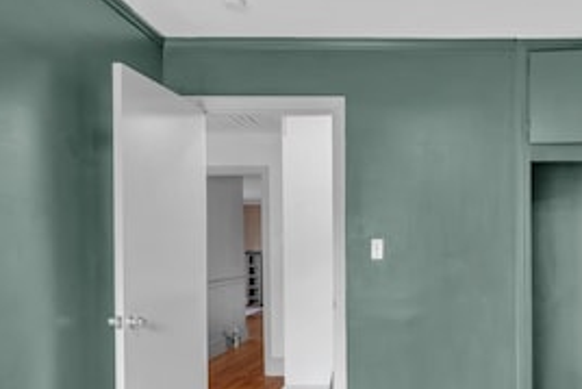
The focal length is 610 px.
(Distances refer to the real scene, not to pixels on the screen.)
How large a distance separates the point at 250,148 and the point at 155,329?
3.49m

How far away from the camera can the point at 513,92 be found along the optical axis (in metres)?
3.32

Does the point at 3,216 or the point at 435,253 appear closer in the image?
the point at 3,216

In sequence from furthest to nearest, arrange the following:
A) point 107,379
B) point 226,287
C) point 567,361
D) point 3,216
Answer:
point 226,287, point 567,361, point 107,379, point 3,216

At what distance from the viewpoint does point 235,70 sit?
3.66 metres

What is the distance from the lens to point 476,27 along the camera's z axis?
10.4ft

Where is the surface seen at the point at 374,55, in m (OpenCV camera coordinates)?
(0.49, -0.76, 3.49)

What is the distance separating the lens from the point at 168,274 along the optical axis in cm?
310

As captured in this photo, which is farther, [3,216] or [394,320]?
[394,320]

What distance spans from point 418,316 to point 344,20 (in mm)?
1611

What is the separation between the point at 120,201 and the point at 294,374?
100 inches

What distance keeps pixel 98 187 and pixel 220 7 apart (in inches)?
40.3

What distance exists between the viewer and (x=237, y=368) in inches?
251

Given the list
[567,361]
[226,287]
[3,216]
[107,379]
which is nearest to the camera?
[3,216]

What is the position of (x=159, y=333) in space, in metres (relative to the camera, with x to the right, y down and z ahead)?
(-0.57, 0.65, 3.00)

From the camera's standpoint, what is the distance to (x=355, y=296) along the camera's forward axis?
3414 mm

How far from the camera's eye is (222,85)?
367cm

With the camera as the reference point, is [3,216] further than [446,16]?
No

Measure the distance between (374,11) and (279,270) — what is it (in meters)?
3.21

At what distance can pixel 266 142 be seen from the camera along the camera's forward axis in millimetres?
6249

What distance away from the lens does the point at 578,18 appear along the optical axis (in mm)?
2954

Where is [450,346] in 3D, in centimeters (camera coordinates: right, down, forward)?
(89, 85, 328)

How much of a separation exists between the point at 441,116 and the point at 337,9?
2.63 ft
